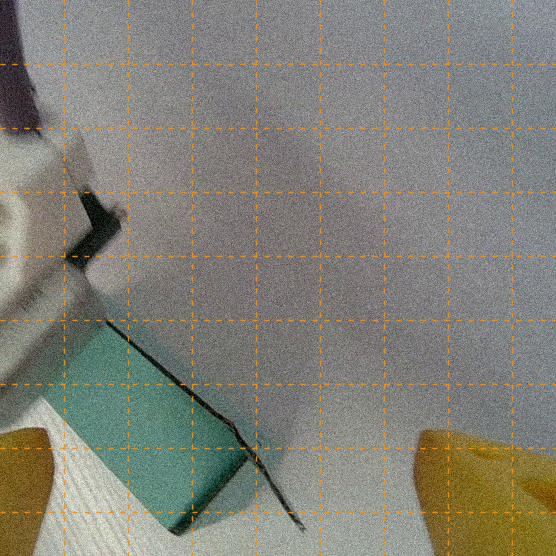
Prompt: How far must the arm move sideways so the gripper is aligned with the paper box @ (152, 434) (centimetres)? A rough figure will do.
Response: 3 cm to the left

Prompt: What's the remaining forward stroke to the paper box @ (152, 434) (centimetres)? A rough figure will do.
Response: 5 cm

